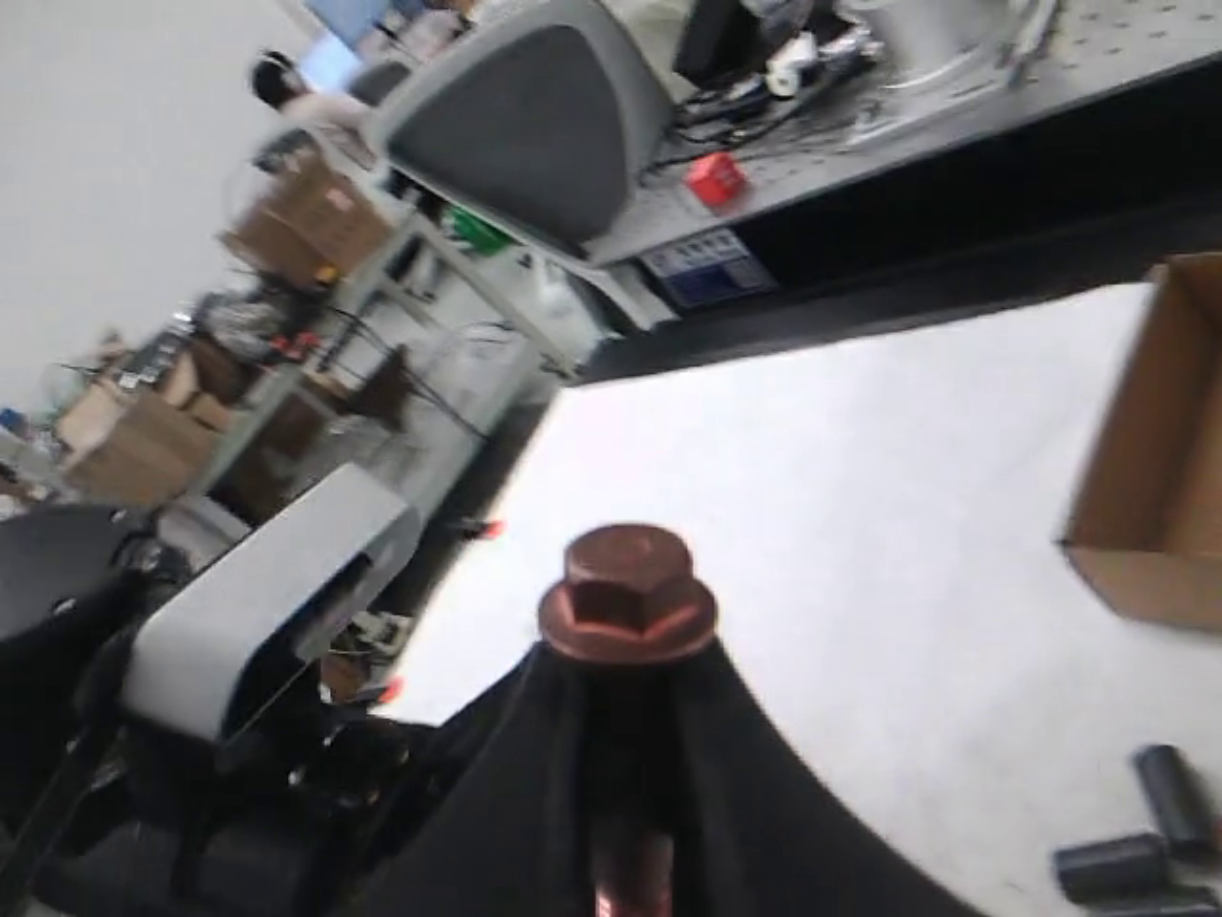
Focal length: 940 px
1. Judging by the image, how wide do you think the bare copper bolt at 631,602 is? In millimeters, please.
18 millimeters or so.
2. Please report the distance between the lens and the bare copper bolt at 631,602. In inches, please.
The bare copper bolt at 631,602 sits about 3.7 inches away.
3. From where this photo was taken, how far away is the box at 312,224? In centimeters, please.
That's 243.0 centimeters.
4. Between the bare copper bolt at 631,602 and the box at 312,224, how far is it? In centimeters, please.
About 252.0 centimeters.
